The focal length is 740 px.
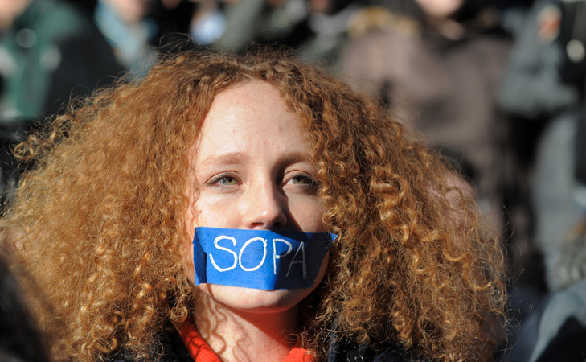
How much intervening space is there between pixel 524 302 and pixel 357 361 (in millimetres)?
1561

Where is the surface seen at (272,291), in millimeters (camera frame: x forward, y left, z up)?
(1605, 44, -240)

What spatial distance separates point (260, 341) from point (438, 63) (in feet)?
8.51

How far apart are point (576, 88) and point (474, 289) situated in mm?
2517

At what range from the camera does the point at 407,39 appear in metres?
3.99

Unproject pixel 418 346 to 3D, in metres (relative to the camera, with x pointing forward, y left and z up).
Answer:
(1.85, -0.32, -0.42)

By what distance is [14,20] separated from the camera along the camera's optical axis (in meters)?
4.54

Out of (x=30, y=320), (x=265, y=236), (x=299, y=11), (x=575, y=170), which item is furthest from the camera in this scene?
(x=299, y=11)

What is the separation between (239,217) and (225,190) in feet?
0.24

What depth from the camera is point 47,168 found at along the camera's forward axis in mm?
1941

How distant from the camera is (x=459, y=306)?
187 centimetres

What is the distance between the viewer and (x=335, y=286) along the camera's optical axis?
181 cm

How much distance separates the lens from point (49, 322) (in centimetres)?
148

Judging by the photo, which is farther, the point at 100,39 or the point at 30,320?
the point at 100,39

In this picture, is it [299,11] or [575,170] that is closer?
[575,170]

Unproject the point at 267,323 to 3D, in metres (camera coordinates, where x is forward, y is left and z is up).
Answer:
(1.73, 0.06, -0.33)

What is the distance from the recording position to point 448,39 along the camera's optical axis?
13.1 feet

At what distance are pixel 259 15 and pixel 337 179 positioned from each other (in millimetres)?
3023

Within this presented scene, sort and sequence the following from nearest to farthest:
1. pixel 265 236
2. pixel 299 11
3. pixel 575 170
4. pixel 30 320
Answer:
pixel 30 320, pixel 265 236, pixel 575 170, pixel 299 11

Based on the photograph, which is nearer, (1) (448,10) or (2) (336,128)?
(2) (336,128)

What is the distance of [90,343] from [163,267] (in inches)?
9.1

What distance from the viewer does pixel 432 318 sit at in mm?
1853

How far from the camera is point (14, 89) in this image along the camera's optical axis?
174 inches
